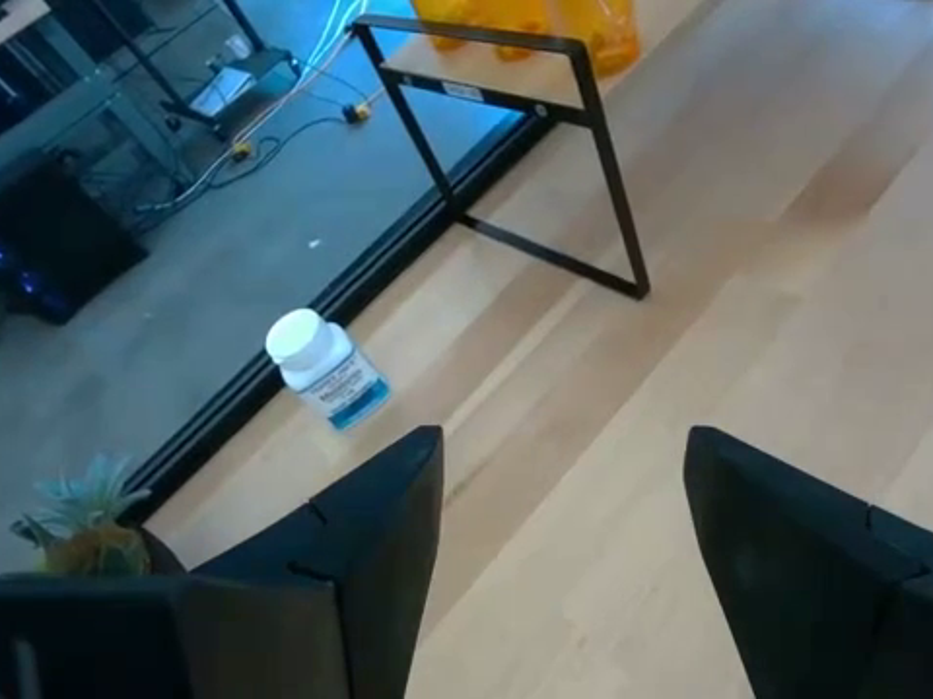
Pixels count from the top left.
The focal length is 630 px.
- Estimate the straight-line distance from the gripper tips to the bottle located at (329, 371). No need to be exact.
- 33 centimetres
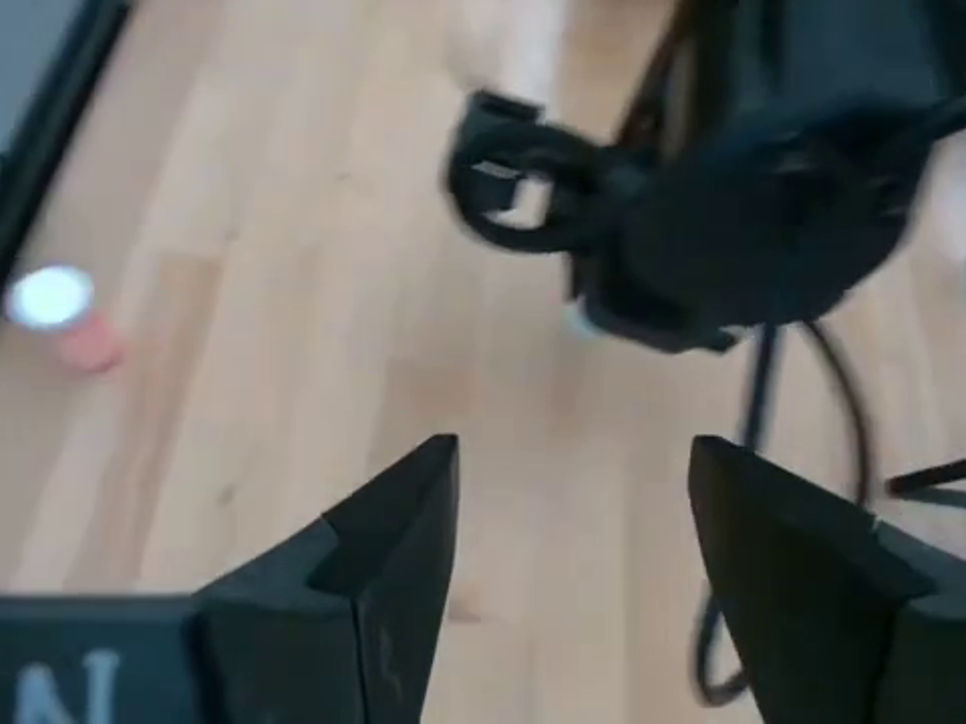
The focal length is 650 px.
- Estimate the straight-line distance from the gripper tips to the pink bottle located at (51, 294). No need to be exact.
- 26 centimetres
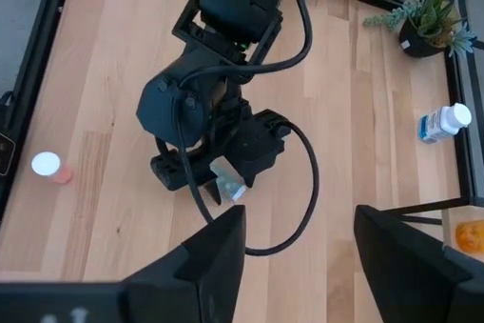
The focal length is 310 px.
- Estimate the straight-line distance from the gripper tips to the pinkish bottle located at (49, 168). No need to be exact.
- 34 centimetres
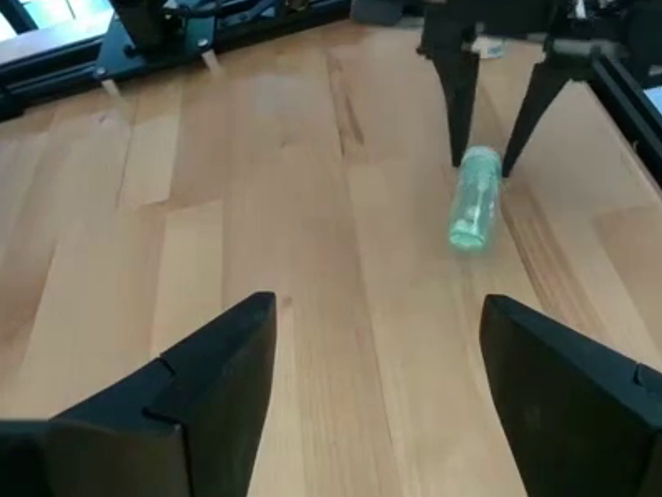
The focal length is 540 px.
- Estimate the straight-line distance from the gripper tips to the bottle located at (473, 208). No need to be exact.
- 23 centimetres
